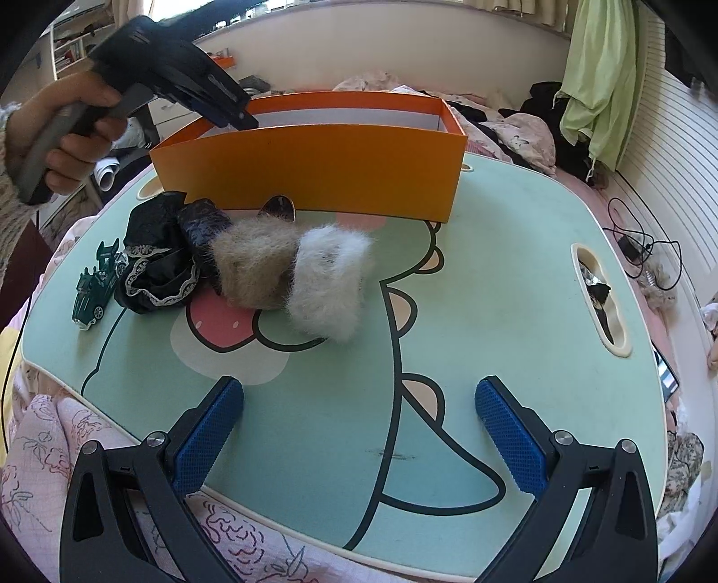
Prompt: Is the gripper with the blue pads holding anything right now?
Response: No, its jaws are empty

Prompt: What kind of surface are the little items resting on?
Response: A mint green table with a cartoon design

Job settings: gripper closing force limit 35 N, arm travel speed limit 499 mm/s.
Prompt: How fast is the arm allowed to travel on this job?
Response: 499 mm/s

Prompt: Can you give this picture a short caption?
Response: Fuzzy items and a toy vehicle by an open box

Prompt: hey which is further back, the mint cartoon table at (493, 291) or point (413, 359)
Answer in a sentence.
Response: For the mint cartoon table at (493, 291) versus point (413, 359), the deeper object is the mint cartoon table at (493, 291).

Prompt: Is the distance from the camera to point (344, 396) greater than the distance to the orange box at (313, 169)?
Response: no

